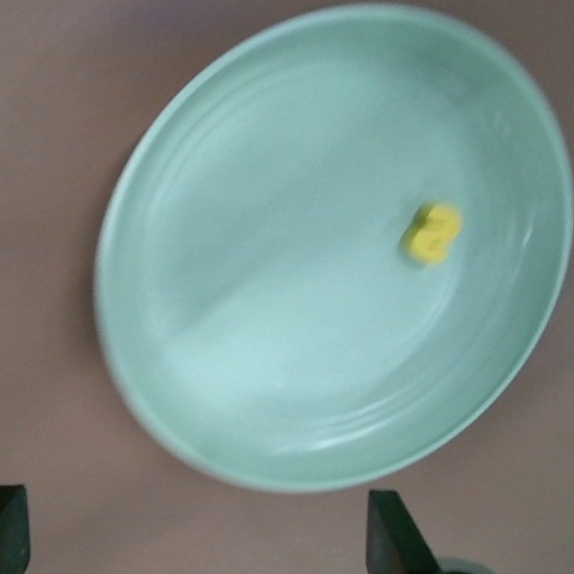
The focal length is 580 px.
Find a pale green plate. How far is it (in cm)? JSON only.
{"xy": [253, 379], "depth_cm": 25.9}
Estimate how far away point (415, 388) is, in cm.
28.0
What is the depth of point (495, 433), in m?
0.32
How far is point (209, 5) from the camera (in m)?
0.21
